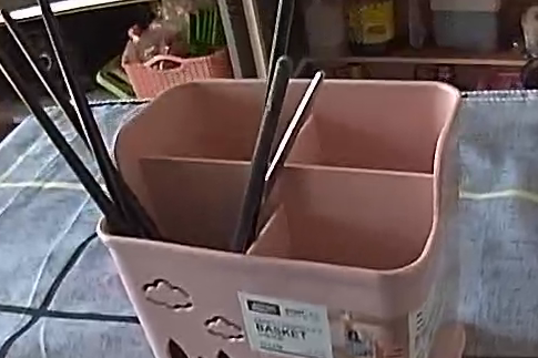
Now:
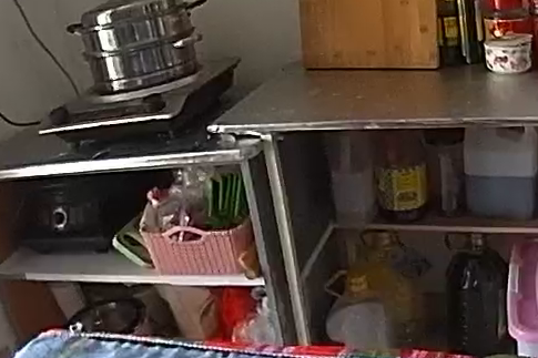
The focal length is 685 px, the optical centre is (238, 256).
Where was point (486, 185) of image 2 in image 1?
[451, 19]
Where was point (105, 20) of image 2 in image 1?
out of view
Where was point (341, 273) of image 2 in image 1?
hidden
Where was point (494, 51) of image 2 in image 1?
out of view
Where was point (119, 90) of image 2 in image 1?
out of view
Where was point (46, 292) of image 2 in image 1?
hidden
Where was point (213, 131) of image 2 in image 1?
out of view
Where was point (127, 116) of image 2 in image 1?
out of view
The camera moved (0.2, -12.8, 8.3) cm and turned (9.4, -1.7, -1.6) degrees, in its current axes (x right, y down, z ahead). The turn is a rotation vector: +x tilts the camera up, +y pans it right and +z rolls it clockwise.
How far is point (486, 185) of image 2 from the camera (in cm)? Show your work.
In image 1: (451, 19)
Lens distortion: too large to triangulate
Estimated depth ≈ 139.4 cm
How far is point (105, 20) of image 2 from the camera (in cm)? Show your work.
In image 1: out of view, so can't triangulate
Estimated depth ≈ 131.8 cm
